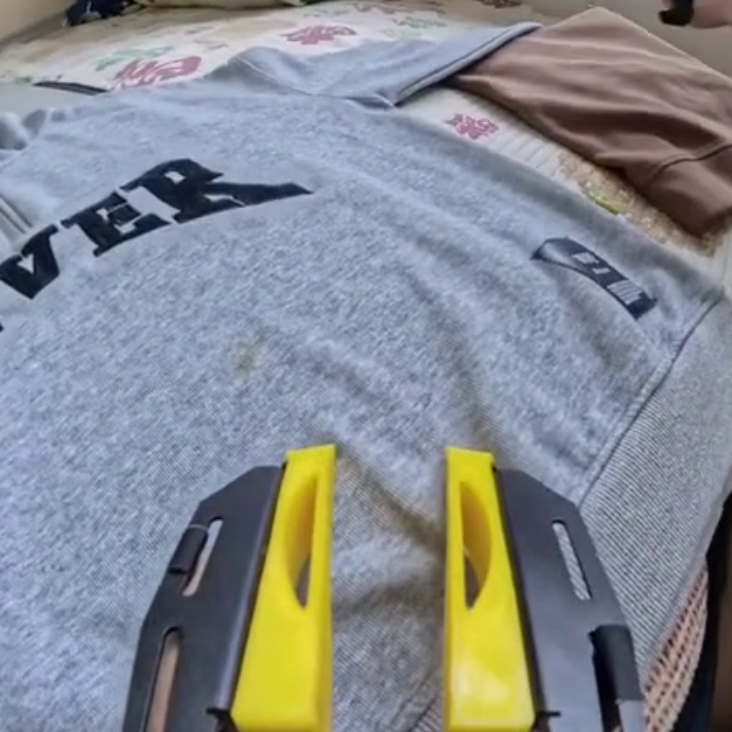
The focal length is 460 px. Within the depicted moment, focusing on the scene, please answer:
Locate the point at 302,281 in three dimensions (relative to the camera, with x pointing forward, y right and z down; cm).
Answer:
(28.2, -3.9, -5.2)

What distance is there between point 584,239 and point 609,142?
0.682 ft

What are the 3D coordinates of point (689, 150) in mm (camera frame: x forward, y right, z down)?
(415, 353, -257)

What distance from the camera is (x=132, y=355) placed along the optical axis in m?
0.247

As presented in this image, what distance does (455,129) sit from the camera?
46.0cm

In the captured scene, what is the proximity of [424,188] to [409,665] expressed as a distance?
32.6cm

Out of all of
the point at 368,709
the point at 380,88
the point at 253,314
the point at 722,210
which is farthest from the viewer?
the point at 380,88

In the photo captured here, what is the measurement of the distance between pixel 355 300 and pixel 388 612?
0.568 ft

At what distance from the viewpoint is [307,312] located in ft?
0.871

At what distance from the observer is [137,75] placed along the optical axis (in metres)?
0.677

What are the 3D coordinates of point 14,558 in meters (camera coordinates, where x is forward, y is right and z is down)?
(0.173, -0.173, 0.085)

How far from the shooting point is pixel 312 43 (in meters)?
0.740

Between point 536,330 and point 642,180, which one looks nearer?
point 536,330

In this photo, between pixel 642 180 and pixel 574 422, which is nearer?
pixel 574 422

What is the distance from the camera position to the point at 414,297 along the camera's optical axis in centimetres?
27.3

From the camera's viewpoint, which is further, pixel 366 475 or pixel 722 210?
pixel 722 210

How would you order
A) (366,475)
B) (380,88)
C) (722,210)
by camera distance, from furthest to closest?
(380,88), (722,210), (366,475)

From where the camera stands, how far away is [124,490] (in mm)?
198

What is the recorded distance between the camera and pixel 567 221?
1.122 feet

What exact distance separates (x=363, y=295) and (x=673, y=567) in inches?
8.77

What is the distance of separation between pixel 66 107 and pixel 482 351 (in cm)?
69.9

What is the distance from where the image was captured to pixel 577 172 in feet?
1.368

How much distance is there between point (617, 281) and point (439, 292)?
0.128m
